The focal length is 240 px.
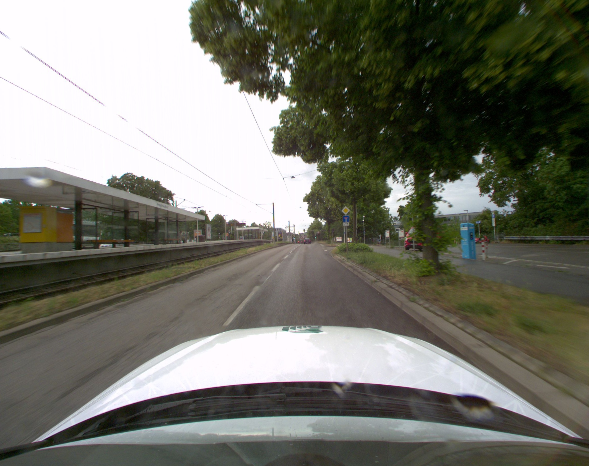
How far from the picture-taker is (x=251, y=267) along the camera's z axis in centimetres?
1219

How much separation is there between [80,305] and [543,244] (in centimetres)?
3130

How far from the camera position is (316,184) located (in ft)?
123

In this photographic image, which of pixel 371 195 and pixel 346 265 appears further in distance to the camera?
pixel 371 195

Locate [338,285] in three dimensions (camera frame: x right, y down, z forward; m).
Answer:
(1.32, 1.54, 7.27)

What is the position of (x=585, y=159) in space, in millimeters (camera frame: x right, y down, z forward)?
(7708, -1926, 6299)

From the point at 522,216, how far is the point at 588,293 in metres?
26.3

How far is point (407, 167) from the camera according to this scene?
7.01m

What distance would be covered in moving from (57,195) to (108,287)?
26.1ft

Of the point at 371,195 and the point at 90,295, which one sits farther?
the point at 371,195

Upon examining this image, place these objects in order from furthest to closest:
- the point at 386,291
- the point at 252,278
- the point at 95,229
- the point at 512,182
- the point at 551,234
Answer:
the point at 512,182 > the point at 551,234 > the point at 95,229 > the point at 252,278 > the point at 386,291

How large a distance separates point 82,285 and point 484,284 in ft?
39.9

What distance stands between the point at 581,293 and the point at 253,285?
302 inches

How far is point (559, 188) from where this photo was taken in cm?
1879

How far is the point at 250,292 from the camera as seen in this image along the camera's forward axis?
6644mm

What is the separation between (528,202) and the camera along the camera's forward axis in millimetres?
24729

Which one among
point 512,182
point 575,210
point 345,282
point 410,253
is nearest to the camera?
point 410,253

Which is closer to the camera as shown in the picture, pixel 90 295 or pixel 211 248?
pixel 90 295

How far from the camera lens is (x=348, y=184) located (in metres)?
15.6

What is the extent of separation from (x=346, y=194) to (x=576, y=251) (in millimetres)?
14688

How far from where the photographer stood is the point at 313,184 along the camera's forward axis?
3876cm

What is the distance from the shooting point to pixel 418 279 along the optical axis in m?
6.38

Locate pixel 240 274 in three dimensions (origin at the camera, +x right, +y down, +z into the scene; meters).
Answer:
(-2.17, 1.65, 9.79)
